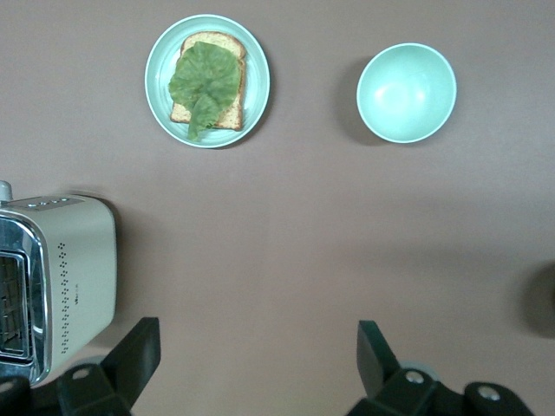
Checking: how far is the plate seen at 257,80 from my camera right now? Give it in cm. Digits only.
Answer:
52.6
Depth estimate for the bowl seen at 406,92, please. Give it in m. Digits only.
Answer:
0.504
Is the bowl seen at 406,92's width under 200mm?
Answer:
yes
